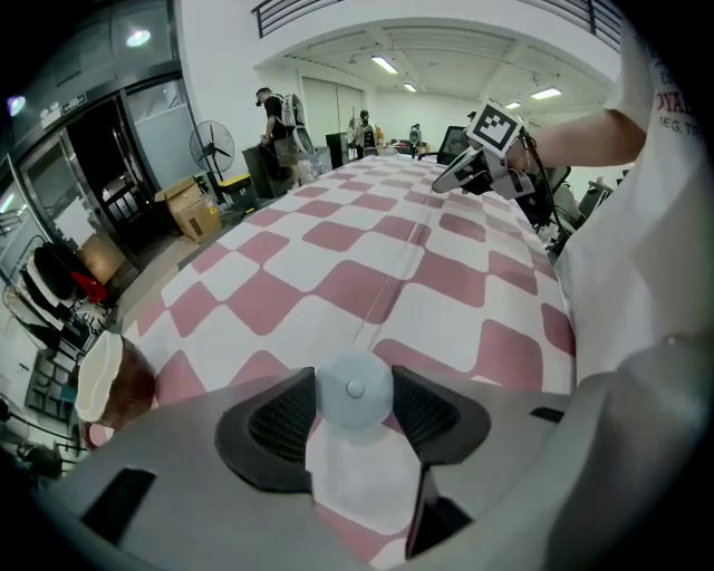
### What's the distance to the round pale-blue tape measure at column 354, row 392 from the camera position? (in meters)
Roughly 0.086 m from the viewpoint.

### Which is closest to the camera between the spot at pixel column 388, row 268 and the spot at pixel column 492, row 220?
The spot at pixel column 388, row 268.

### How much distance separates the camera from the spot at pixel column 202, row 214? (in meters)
Close to 1.640 m.

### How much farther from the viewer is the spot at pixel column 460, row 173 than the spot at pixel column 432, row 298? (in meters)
Close to 0.058 m.

